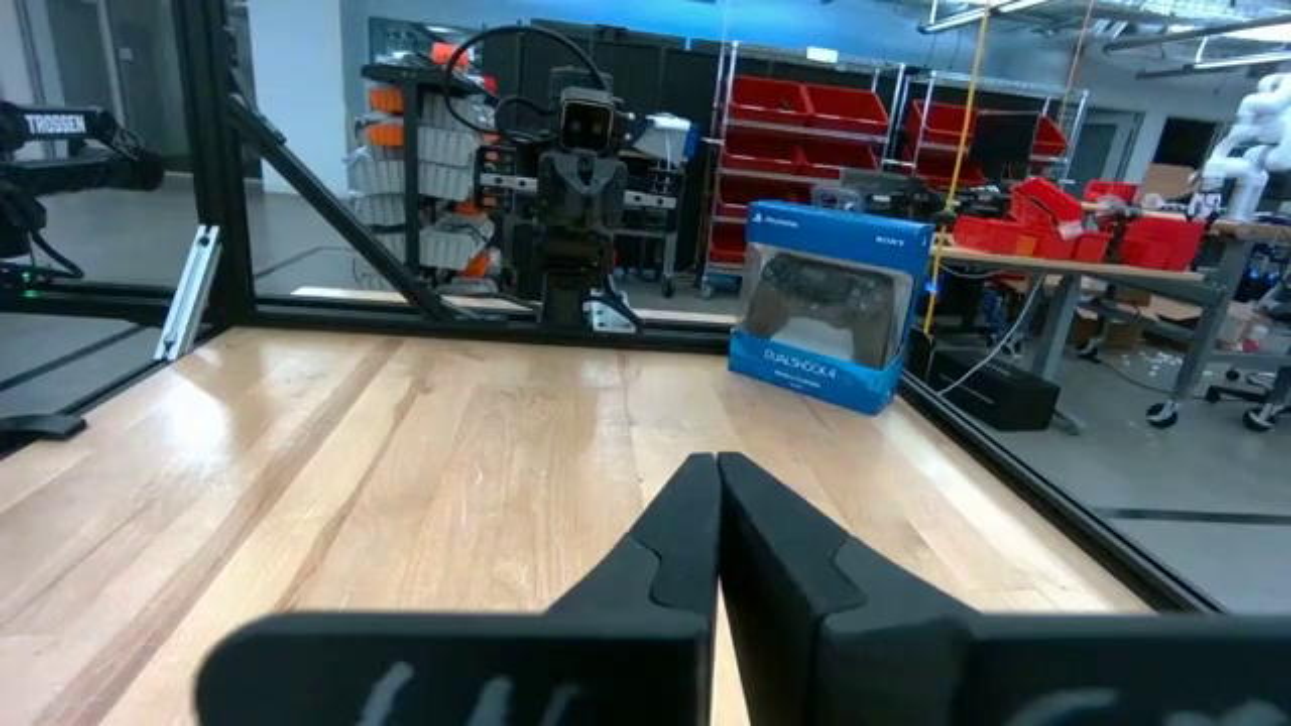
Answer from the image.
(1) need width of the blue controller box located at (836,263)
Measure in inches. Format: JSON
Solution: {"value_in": 6.7}
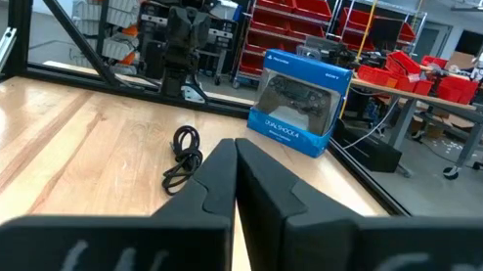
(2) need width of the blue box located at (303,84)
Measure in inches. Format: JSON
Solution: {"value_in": 6.6}
